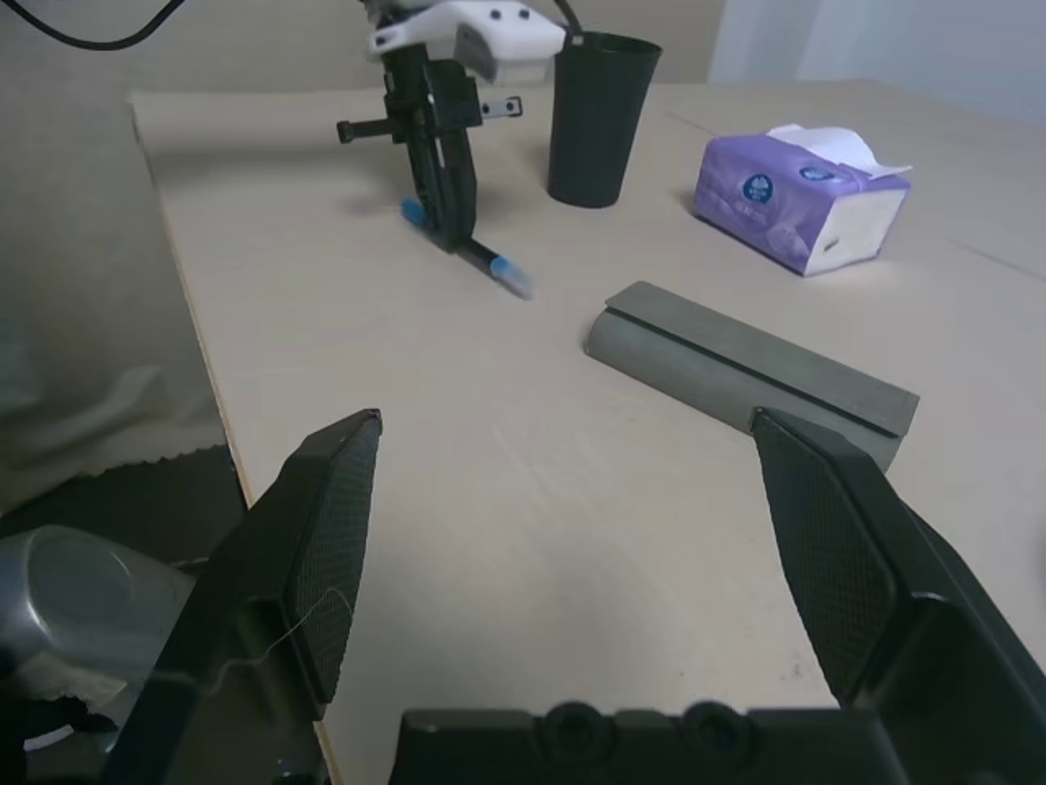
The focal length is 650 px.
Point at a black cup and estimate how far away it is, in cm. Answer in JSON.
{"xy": [605, 72], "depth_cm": 45.8}
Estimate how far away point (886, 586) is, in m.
0.080
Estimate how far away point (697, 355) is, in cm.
33.0
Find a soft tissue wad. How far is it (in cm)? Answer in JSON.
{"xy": [796, 192], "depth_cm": 45.3}
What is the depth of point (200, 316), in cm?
35.2
